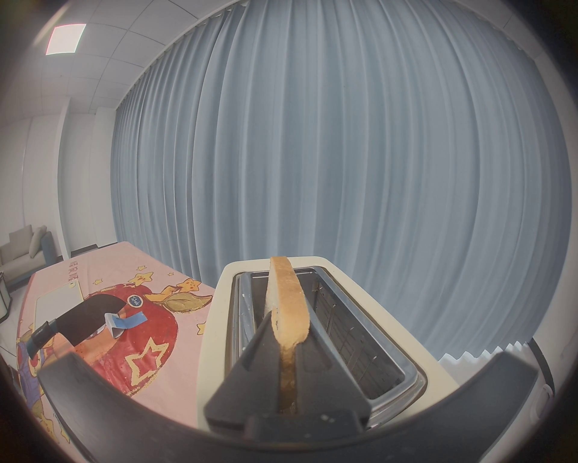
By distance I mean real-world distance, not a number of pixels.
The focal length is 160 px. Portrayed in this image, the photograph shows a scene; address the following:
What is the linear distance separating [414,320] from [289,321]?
3.431ft

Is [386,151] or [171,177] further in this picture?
[171,177]

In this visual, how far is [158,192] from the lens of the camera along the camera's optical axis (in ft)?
3.854

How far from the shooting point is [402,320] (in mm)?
687

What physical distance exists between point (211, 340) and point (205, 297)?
305 mm

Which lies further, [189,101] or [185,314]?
[189,101]

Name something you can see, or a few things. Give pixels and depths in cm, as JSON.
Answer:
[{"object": "toaster", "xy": [212, 350], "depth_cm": 7.2}, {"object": "bread", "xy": [288, 302], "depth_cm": 7.2}]

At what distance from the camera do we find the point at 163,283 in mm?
352

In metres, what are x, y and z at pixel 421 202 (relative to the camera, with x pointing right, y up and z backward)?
(0.588, 0.129, -0.556)

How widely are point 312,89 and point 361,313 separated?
896 mm

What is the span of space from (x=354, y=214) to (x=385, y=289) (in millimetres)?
411

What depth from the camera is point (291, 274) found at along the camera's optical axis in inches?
3.83

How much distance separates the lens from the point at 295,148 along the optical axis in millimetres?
687

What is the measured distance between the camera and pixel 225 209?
918mm

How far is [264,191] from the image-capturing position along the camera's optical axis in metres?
0.791

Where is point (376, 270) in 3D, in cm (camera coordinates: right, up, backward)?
(43.7, -19.6, -70.9)

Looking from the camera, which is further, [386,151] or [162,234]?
[162,234]

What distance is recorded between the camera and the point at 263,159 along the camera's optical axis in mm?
755
